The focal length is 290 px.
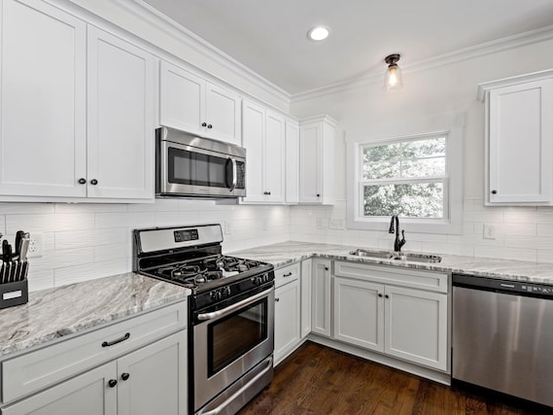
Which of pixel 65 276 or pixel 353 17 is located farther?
pixel 353 17

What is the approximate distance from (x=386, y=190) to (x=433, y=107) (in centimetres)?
90

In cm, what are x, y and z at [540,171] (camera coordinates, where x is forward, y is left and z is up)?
(219, -190, 26)

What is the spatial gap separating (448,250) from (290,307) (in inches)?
61.9

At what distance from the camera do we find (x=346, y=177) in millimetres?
3363

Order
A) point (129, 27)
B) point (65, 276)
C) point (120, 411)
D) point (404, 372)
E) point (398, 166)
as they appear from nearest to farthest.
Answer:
point (120, 411) < point (65, 276) < point (129, 27) < point (404, 372) < point (398, 166)

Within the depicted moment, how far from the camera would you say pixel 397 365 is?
8.43 feet

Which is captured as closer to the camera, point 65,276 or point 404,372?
point 65,276

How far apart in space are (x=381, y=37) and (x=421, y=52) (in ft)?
1.78

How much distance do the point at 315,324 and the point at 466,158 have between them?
6.86ft

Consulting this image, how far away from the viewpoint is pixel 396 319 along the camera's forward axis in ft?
8.13

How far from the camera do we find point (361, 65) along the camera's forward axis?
2.91 meters

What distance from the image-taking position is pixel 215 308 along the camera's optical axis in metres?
1.73

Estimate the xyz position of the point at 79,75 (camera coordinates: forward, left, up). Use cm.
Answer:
(145, 100, 67)

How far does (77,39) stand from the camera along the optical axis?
56.7 inches

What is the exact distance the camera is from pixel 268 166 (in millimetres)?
2843

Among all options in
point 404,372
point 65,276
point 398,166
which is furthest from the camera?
point 398,166

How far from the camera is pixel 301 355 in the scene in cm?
276

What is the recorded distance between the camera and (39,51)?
1.31 meters

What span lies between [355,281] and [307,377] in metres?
0.89

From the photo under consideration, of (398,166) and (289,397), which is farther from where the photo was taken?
(398,166)

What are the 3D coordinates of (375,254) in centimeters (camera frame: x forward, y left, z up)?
(293, -97, -46)

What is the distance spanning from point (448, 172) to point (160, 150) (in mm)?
2557
